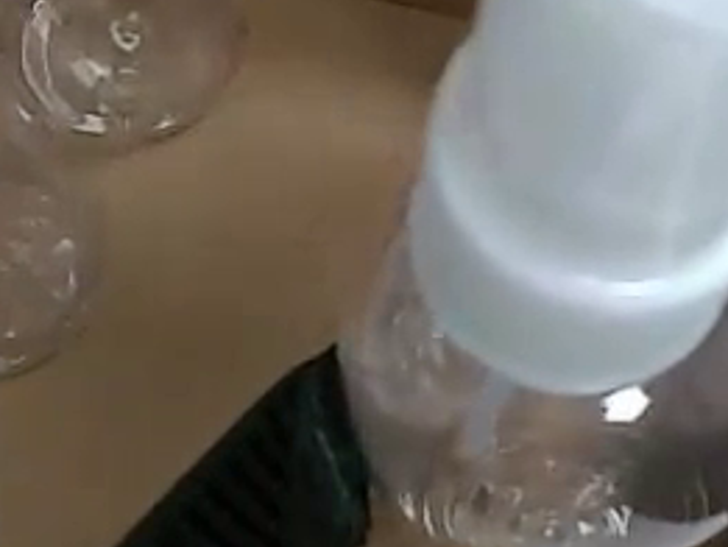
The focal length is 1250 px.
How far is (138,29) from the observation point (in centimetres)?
23.4

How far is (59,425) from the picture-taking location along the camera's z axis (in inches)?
8.29

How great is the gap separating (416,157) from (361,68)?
0.070 ft

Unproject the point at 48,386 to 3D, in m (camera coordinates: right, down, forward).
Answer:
(-0.049, 0.018, 0.214)

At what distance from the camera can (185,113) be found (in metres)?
0.230

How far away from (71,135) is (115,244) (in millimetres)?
22

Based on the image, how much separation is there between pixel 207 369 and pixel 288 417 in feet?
0.274

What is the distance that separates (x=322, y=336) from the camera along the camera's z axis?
211 millimetres

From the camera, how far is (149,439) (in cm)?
20.8

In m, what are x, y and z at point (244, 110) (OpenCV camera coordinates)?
(-0.021, -0.029, 0.231)

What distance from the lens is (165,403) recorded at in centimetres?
21.0

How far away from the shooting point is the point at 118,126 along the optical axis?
23.1cm

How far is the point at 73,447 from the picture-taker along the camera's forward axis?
0.209 meters

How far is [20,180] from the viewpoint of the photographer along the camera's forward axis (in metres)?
0.228

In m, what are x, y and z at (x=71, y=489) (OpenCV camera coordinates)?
(-0.044, 0.033, 0.206)

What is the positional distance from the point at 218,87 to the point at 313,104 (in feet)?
0.056

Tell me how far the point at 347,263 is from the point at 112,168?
0.045m
